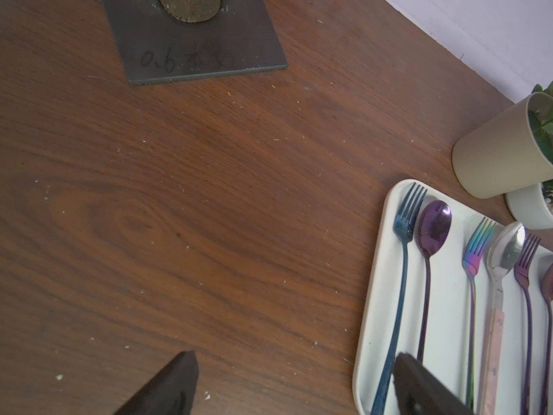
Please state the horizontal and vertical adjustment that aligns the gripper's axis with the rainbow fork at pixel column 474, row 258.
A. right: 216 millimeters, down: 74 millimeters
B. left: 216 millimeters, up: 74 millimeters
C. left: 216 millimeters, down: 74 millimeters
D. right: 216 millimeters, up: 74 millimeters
A
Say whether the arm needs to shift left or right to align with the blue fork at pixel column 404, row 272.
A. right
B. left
A
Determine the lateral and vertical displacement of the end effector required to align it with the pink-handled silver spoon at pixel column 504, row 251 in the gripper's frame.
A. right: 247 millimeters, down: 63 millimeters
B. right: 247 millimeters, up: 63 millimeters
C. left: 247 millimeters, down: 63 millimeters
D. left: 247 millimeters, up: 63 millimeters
A
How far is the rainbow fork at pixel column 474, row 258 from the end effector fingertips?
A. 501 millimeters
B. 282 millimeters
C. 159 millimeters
B
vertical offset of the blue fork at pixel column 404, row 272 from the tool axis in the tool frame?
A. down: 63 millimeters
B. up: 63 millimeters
A
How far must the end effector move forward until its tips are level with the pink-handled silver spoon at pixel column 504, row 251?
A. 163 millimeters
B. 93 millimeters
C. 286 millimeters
A
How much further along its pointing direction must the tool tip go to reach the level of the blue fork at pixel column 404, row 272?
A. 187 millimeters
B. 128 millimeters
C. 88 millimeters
B
